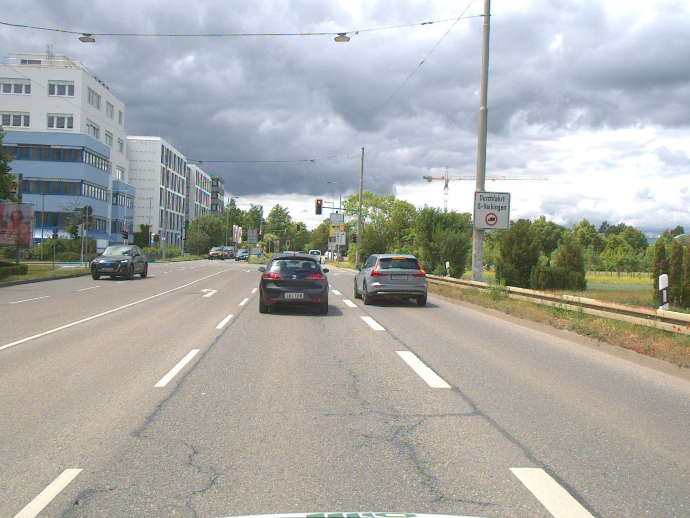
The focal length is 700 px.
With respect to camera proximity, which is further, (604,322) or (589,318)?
(589,318)

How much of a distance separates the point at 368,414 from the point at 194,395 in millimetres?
1915

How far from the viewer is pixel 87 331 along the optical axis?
42.3 feet

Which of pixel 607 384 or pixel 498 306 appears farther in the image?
pixel 498 306

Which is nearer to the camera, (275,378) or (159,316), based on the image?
(275,378)

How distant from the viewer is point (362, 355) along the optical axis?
1056cm

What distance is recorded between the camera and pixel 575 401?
24.6 feet

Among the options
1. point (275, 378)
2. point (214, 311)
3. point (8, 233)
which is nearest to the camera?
point (275, 378)

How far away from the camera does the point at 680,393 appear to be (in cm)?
804

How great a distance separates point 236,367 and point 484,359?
12.1 feet

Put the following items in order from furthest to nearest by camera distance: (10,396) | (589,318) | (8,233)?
(8,233)
(589,318)
(10,396)

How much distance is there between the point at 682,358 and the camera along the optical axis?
30.5 feet

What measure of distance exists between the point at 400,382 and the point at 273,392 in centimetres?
169

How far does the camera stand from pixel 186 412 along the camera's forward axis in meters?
6.62

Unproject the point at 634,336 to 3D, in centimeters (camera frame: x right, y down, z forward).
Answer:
(460, 116, 1122)

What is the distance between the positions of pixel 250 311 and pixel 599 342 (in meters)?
9.11

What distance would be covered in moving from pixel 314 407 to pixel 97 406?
2153mm

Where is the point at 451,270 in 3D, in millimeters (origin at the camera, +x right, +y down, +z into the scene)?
(4308, 423, 28276)

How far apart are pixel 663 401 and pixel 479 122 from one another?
17.9 meters

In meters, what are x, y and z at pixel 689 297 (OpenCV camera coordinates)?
(21.63, 2.28, 44.39)

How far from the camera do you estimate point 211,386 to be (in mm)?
7958

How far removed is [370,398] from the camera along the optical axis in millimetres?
7493

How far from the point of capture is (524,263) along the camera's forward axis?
52.3 meters
